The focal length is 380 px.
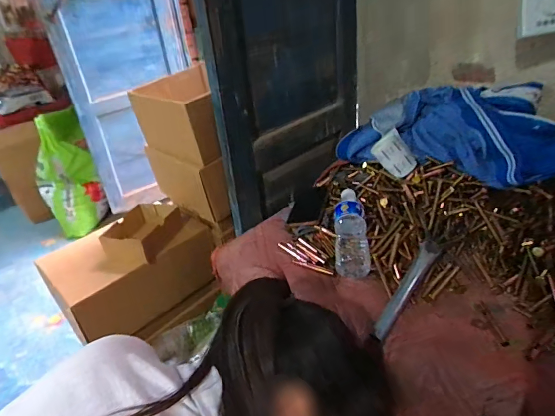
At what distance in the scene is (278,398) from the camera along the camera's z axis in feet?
1.332

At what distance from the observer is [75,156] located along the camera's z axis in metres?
1.589

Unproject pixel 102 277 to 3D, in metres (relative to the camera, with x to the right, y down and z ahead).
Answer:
(-0.413, 0.165, 0.881)

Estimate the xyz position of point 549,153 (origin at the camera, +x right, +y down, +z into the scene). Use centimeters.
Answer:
(49.6, -10.0, 69.5)

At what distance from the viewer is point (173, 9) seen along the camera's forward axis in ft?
5.088

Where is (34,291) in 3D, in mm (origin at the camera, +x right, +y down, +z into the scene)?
(-916, 315, 1405)

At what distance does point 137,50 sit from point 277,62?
89.9 centimetres

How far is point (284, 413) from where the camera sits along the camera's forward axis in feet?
1.317

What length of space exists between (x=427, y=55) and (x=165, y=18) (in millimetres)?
1127

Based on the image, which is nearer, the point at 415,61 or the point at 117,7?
the point at 415,61

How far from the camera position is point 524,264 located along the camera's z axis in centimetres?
66.2

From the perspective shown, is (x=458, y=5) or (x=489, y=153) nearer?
(x=489, y=153)

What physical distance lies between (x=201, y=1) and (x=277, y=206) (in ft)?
1.702

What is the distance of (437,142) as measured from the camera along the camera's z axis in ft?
2.625

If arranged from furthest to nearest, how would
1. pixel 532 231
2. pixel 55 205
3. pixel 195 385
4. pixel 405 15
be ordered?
pixel 55 205 → pixel 405 15 → pixel 532 231 → pixel 195 385

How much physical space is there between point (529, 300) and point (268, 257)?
45.2 centimetres

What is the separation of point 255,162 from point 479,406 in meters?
0.655

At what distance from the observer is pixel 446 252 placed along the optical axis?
72.5cm

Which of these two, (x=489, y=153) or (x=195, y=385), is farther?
(x=489, y=153)

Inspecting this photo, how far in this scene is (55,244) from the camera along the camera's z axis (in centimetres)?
166.5

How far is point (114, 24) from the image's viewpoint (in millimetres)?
1448

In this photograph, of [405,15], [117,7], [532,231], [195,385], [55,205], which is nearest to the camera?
[195,385]

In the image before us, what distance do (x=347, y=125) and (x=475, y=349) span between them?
27.99 inches
